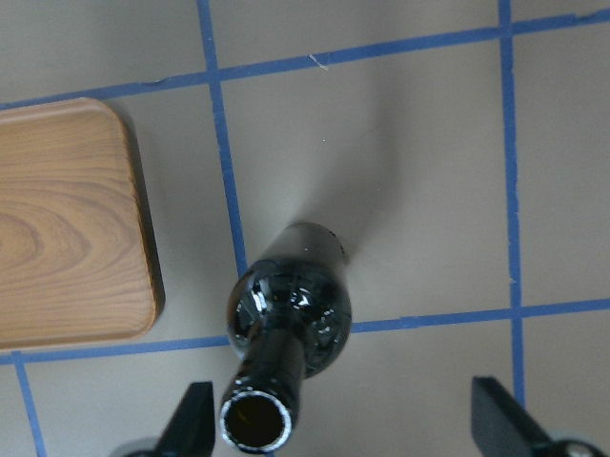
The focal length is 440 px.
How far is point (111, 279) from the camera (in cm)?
42.0
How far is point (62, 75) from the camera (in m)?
0.391
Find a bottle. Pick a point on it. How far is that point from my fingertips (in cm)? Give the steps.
Where the fingertips would meet: pixel (339, 388), depth ~ 16.0 cm
Bottle: pixel (289, 318), depth ~ 22.6 cm
Ahead = object depth - fingertip depth = 22.6 - 16.0 = 6.6 cm
Right of the fingertips ~ -2.1 cm
Down from the fingertips ~ -1.2 cm
Straight-line distance = sqrt(ahead**2 + right**2 + down**2) = sqrt(6.6**2 + (-2.1)**2 + (-1.2)**2) = 7.0 cm
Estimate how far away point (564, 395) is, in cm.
40.9
